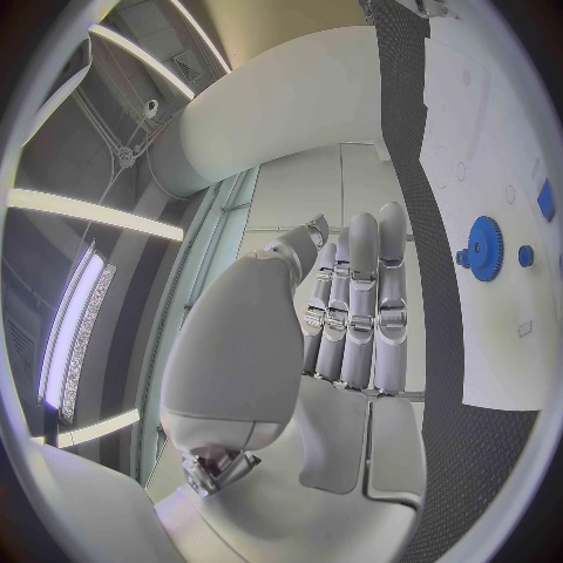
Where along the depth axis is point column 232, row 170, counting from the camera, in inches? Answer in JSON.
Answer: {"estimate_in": 53.4}
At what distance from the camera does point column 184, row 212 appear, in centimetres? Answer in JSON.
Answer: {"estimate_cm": 182.7}
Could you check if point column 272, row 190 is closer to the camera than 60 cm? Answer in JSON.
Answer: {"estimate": false}
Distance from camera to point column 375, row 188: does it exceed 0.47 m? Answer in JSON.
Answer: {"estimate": true}
